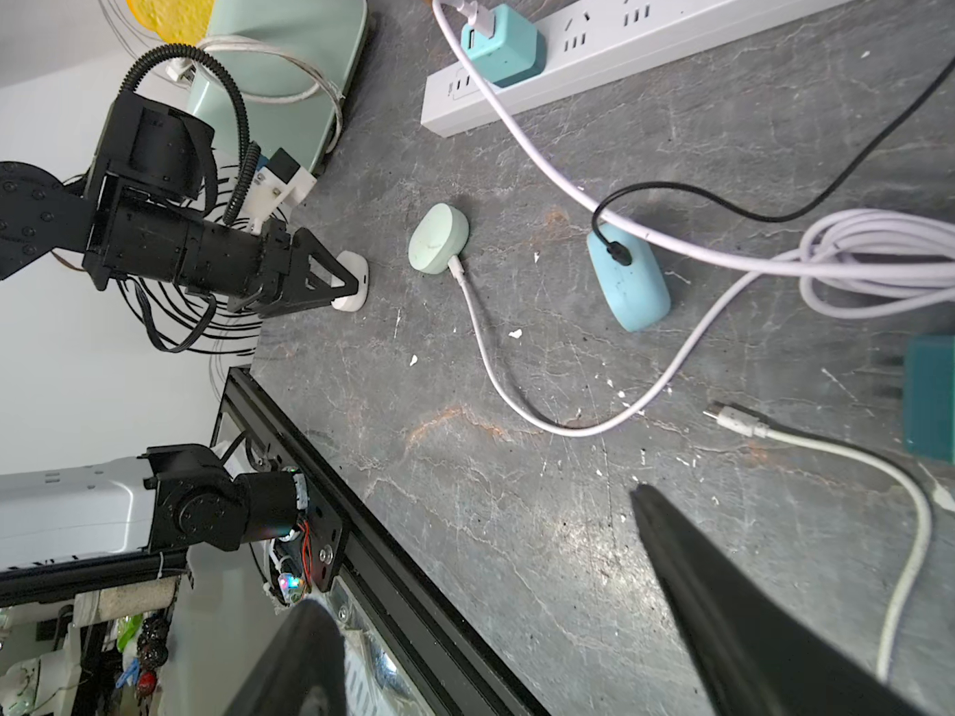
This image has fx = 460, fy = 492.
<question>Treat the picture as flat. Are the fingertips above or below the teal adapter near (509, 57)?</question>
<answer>below</answer>
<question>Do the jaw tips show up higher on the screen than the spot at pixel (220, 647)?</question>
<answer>yes</answer>
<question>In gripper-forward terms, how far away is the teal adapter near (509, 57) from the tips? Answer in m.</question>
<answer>0.307</answer>
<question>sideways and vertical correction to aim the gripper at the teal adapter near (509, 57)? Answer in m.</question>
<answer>right: 0.026, up: 0.088</answer>
